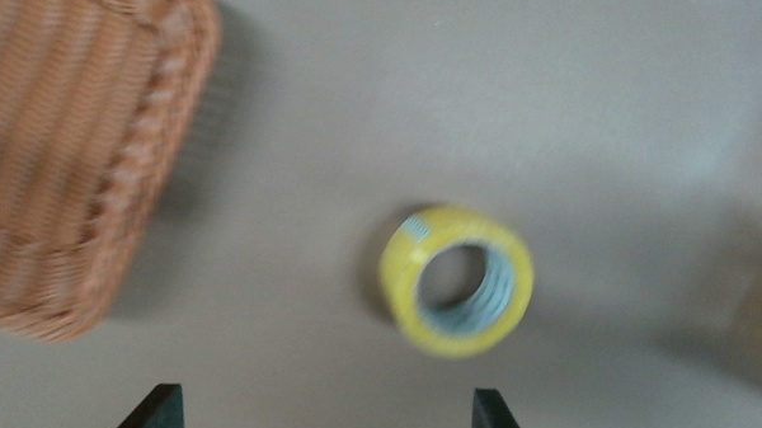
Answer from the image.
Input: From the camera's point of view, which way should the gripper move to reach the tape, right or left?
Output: right
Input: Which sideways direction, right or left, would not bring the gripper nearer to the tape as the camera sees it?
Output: left
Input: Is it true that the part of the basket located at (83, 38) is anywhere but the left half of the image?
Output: no
